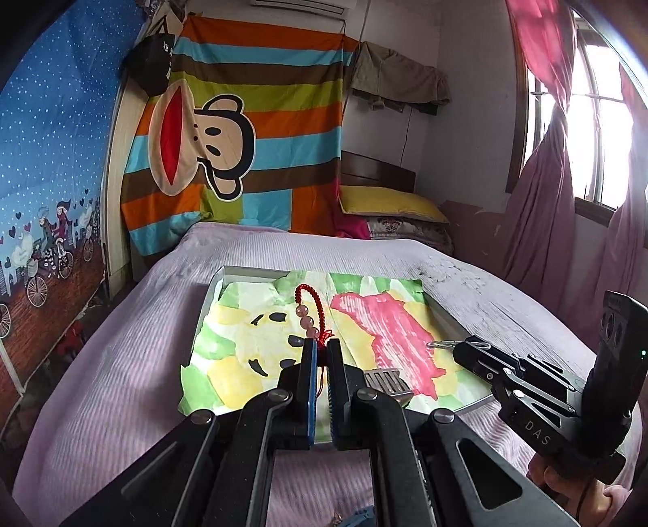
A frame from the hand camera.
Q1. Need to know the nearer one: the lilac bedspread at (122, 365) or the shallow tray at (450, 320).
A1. The lilac bedspread.

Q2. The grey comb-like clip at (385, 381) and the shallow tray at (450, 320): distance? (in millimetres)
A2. 235 millimetres.

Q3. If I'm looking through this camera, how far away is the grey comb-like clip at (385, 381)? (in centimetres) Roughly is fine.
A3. 18 centimetres.

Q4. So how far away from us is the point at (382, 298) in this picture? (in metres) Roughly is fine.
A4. 0.39 metres.

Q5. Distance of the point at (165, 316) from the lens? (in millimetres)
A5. 234 millimetres.

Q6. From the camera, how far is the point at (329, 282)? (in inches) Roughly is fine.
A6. 15 inches.

